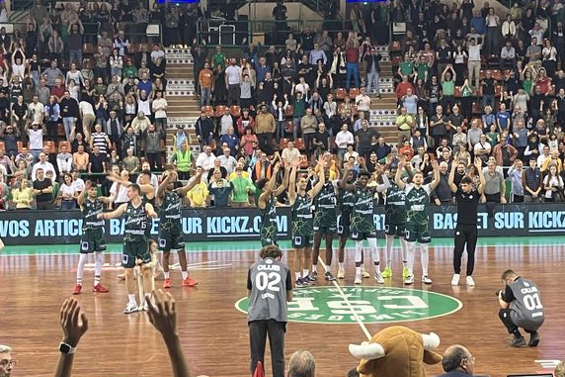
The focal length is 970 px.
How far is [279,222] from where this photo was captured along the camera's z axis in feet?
85.1

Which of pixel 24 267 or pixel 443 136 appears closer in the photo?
pixel 24 267

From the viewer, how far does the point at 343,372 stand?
1256cm

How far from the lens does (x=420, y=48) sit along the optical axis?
35040mm

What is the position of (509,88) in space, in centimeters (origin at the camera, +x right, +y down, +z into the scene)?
(763, -336, 3256)

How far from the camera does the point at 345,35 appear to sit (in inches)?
1395

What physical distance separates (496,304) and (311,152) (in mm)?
13679

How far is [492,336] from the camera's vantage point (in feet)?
47.8

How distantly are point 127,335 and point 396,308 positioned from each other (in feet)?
15.4

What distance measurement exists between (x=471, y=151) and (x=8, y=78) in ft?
49.4

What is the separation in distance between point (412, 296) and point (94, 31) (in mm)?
20627

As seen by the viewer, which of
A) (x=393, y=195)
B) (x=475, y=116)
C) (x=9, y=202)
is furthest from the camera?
(x=475, y=116)

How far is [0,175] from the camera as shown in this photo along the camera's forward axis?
84.2 ft

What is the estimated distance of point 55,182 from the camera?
1054 inches

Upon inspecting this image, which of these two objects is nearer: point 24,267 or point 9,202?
point 24,267

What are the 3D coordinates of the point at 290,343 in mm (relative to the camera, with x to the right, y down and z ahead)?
(123, 2278, 14233)

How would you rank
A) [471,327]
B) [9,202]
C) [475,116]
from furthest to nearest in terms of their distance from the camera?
1. [475,116]
2. [9,202]
3. [471,327]

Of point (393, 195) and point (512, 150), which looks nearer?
point (393, 195)

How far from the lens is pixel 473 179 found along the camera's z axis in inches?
737

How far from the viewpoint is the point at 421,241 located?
18736mm

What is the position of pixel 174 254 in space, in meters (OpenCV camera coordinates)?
(-2.62, 1.60, 23.45)

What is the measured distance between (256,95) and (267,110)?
1904mm

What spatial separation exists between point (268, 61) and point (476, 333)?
20.0 m
